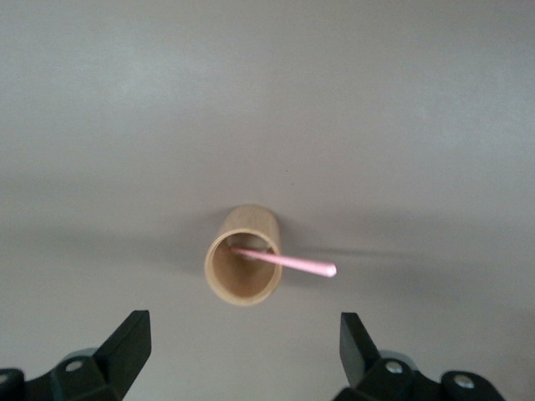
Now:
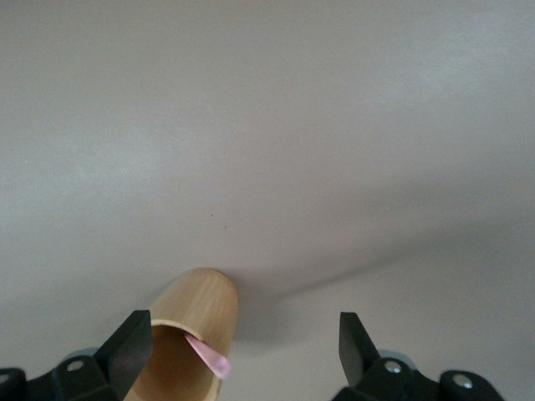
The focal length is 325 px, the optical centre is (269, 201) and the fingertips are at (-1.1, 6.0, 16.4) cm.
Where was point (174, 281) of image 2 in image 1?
[237, 208]
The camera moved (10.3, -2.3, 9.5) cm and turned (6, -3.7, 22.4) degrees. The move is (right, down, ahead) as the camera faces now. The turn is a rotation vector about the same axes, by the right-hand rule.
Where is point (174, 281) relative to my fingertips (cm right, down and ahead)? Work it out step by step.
In image 1: (237, 208)
Lens distortion: small
Without the rotation = (237, 208) rotated by (-6, 3.7, -22.4) degrees = (269, 249)
Parallax in x = 269 - 174 = 95 px
Pixels from centre = 269 - 269 = 0 px
Depth = (focal length · move right - pixels from centre · move ahead) / parallax = (325 · 10.3 - 0 · 9.5) / 95 = (3347.5 - 0) / 95 = 3347.5 / 95 = 35.2 cm
Right of the camera = (x - centre x) · depth / focal length = (174 - 269) · 35.2 / 325 = -10.3 cm
Down from the camera = (y - centre y) · depth / focal length = (281 - 201) · 35.2 / 325 = 8.7 cm
From the fingertips = (right, down, depth) - fingertips = (-10.3, 8.7, 35.2) - (-1.1, 6.0, 16.4) = (-9.2, 2.7, 18.8) cm
Would closing now pinch that exact spot? no
